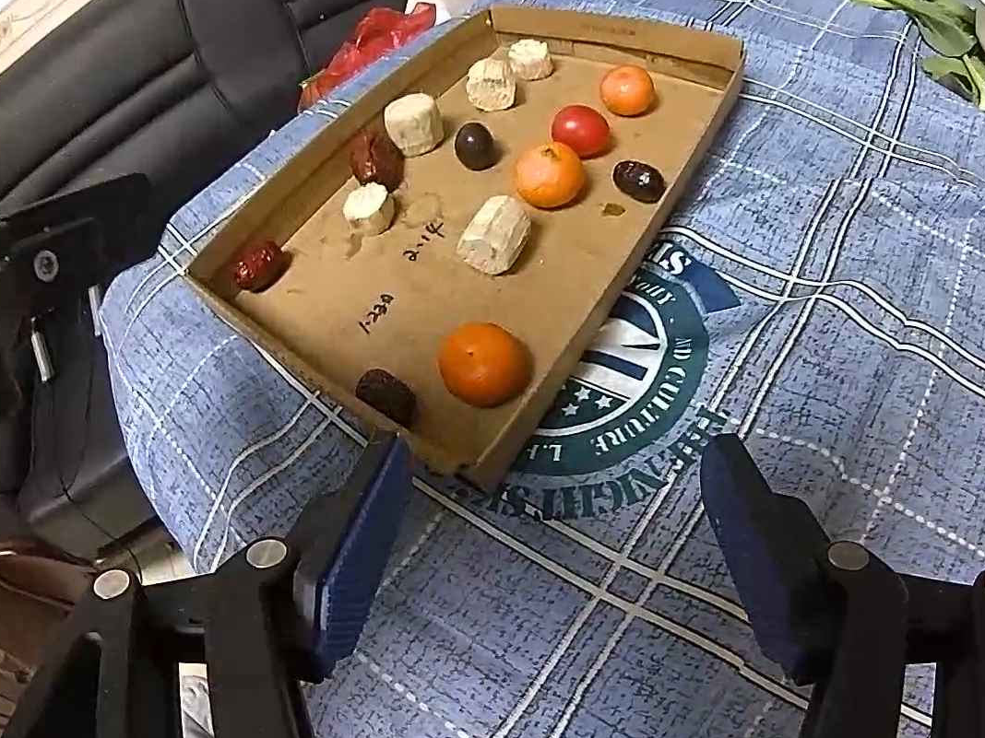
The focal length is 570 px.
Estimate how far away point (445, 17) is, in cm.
84.9
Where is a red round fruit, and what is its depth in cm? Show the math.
Pixel: (581, 131)
Edges: (557, 113), (609, 148)
Size in the image = √((609 − 557)² + (148 − 113)²) = 63 px
Physical size ≈ 3.5 cm
Distance = focal length × physical size ÷ size in the image = 570 × 3.5 ÷ 63 = 31.7 cm
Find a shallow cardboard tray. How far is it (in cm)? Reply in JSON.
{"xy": [636, 41], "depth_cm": 36.0}
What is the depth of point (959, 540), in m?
0.17
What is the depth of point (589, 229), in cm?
28.6
